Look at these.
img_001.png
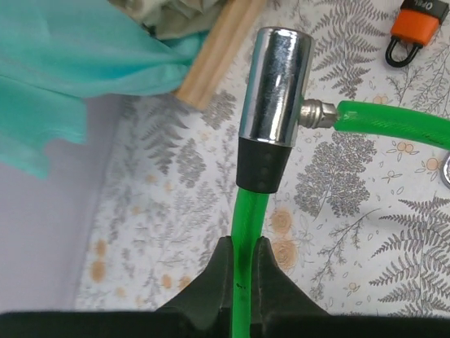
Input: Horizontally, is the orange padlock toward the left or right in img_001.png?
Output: Right.
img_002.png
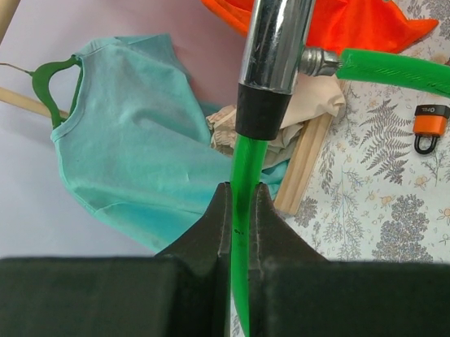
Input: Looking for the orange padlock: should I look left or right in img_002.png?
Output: Right.
